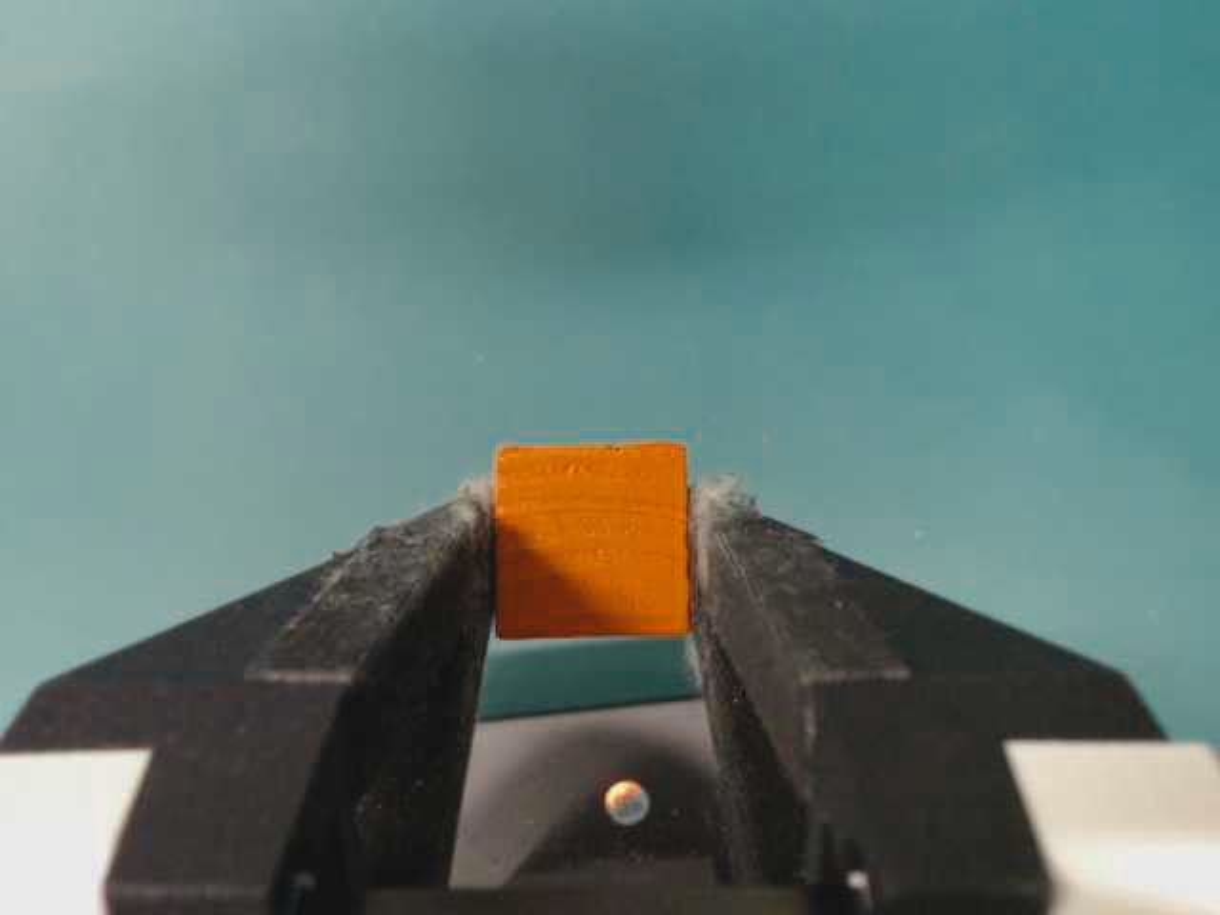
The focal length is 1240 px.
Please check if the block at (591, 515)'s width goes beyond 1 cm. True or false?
true
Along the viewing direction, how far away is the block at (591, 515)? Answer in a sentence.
It's 14.0 cm away.
